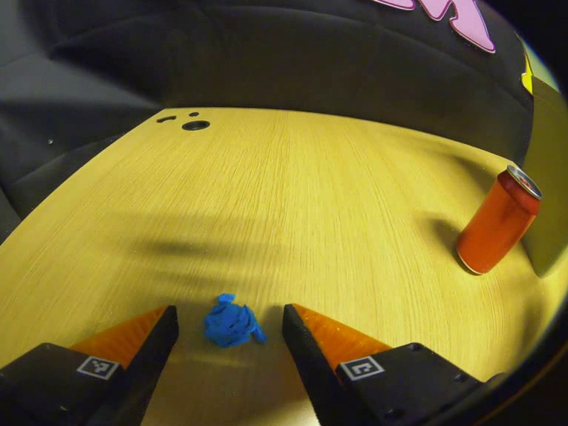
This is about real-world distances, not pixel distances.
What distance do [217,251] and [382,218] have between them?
173mm

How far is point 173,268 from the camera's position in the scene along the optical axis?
0.164 m

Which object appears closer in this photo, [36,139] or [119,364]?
[119,364]

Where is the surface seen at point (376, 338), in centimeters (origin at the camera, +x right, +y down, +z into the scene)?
(7.3, 9.9, 13.9)

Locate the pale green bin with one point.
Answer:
(556, 178)

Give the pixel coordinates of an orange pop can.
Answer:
[497, 230]

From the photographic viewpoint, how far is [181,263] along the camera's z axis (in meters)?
0.169

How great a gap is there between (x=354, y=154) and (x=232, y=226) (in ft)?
0.805

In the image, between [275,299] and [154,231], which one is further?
[154,231]

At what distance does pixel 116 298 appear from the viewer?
130mm

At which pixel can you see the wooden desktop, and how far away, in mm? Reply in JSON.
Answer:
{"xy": [269, 201], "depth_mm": 242}

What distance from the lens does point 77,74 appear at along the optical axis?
289 mm

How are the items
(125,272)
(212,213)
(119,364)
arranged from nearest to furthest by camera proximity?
(119,364) → (125,272) → (212,213)

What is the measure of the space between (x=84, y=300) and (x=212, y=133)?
34.5cm

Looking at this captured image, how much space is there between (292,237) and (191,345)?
128 millimetres

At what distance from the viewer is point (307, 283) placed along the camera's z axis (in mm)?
172

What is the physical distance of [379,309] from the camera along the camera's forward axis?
6.23 inches

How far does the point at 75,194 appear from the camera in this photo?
212 mm

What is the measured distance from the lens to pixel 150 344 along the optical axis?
0.271 ft

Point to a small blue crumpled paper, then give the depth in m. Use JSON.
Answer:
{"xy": [232, 325], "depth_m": 0.127}

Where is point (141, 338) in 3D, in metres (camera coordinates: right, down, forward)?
(-0.064, 0.071, 0.085)
